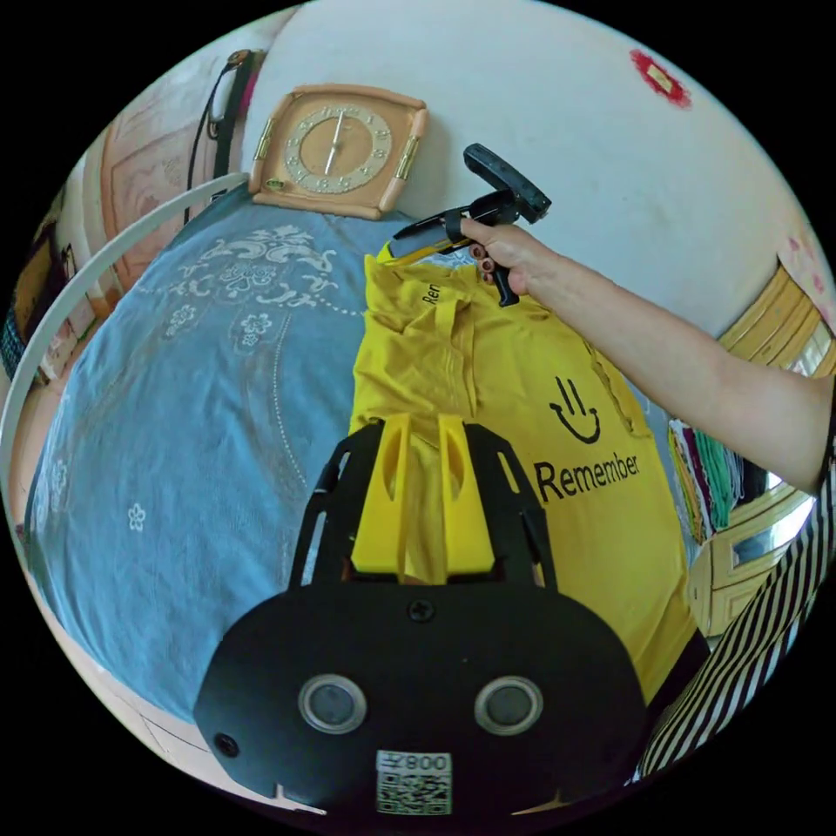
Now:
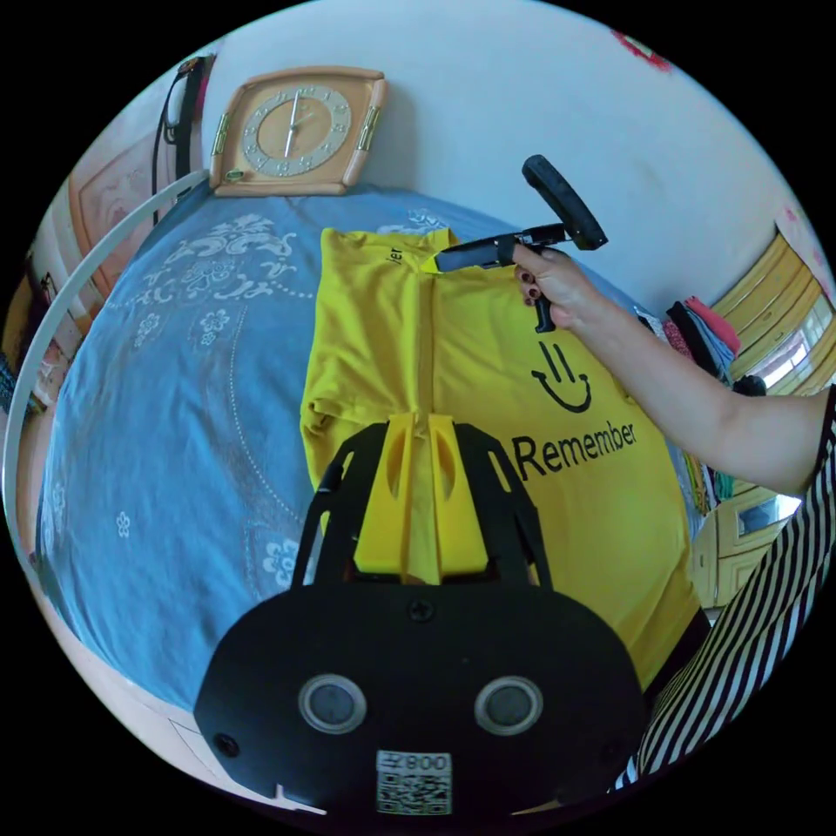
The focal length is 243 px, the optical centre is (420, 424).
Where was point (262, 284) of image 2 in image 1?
[305, 295]
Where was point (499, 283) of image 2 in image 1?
[519, 318]
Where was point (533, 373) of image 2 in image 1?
[551, 405]
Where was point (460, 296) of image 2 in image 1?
[489, 330]
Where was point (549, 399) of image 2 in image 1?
[565, 429]
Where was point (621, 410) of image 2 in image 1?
[626, 443]
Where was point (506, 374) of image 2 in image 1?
[528, 403]
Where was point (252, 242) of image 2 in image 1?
[292, 253]
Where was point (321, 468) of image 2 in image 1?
hidden
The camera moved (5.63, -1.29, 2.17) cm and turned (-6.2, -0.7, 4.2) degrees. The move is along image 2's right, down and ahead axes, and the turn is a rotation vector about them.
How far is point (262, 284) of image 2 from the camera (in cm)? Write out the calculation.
Match in image 1: (305, 295)
Lens distortion: too large to triangulate
Estimated depth ≈ 33.9 cm
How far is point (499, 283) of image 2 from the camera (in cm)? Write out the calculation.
Match in image 1: (519, 318)
Lens distortion: too large to triangulate
Estimated depth ≈ 53.6 cm
